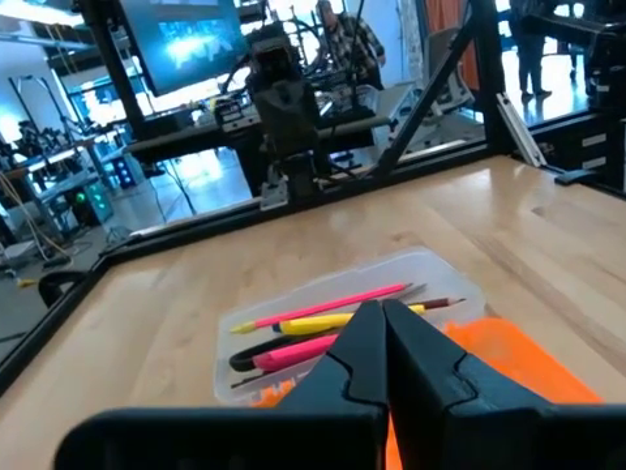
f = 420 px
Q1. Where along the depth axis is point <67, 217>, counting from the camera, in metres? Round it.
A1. 4.34 metres

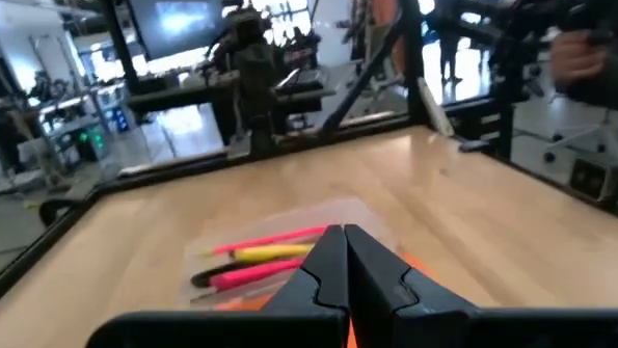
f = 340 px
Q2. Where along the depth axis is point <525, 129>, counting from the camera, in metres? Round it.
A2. 2.88 metres

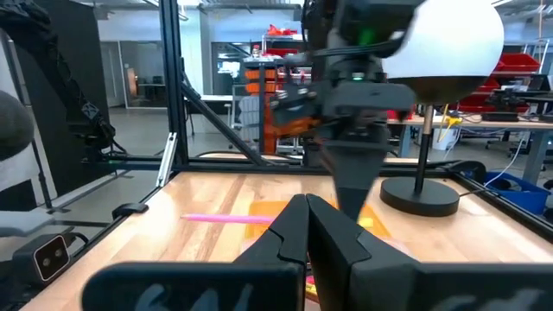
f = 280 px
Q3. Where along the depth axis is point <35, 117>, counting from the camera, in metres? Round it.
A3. 2.05 metres

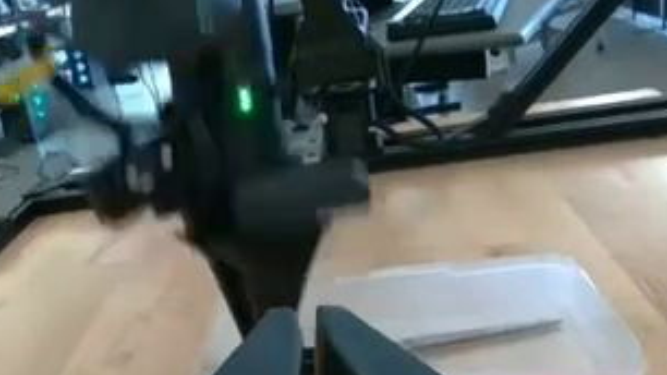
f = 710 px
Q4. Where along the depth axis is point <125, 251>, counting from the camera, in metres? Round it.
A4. 0.65 metres

